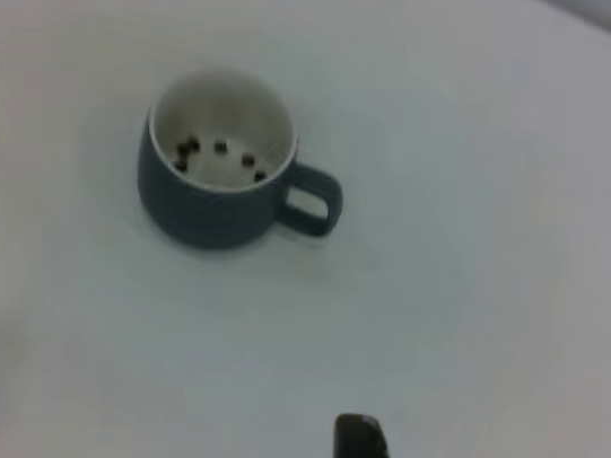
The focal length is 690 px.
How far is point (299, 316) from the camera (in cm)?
44.0
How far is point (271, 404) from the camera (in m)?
0.418
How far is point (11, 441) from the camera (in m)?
0.389
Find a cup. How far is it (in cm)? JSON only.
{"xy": [214, 190], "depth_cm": 37.1}
